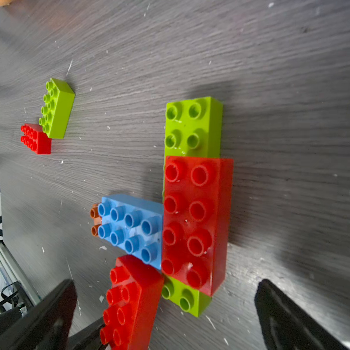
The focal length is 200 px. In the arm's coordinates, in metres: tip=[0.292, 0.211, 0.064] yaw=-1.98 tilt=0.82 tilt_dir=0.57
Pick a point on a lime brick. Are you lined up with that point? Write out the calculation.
Lime brick: pixel (193, 127)
Where the gripper would land if it went straight down: (181, 280)
Gap right in the image ≈ -0.003 m
Gap up in the image ≈ 0.076 m
Image right, in the arm's axes = (cos(yaw), sin(yaw)) = (cos(-1.98), sin(-1.98)) = (-0.398, -0.917)
Image up, in the arm's axes = (-sin(yaw), cos(yaw)) = (0.917, -0.398)
Move = gap right · image right + gap up · image up = -0.003 · (-0.398, -0.917) + 0.076 · (0.917, -0.398) = (0.071, -0.027) m
New position = tip + move = (0.292, 0.211) + (0.071, -0.027) = (0.363, 0.184) m
Length of the move = √(0.071² + (-0.027)²) = 0.076 m
Lined up (within 0.02 m)? 0.076 ≥ 0.02, so no
